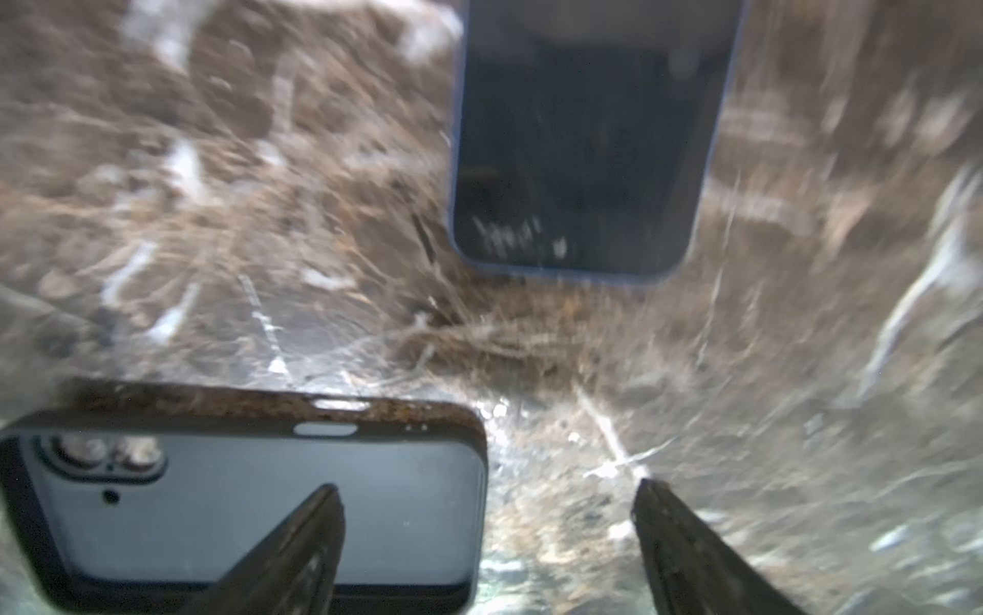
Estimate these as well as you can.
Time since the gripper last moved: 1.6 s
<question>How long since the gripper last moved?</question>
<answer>1.6 s</answer>
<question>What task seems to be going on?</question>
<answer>Putting a phone into its case</answer>
<question>Would you say the spot at 580,139 is left or right of the gripper?</question>
<answer>Right</answer>
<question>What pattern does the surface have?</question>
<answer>It has a brown marbled pattern with white veins.</answer>
<question>Where is the spot at 580,139 vertically relative to where my hand is pointing, in the wrist camera image? (in centimeters)</question>
<answer>Up by 8.3cm</answer>
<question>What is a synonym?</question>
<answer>A synonym is a word that means the same, or nearly the same, as another word.</answer>
<question>How far does the TCP still need to travel forward to reach the level of the spot at 580,139? (in centimeters)</question>
<answer>~4.0cm</answer>
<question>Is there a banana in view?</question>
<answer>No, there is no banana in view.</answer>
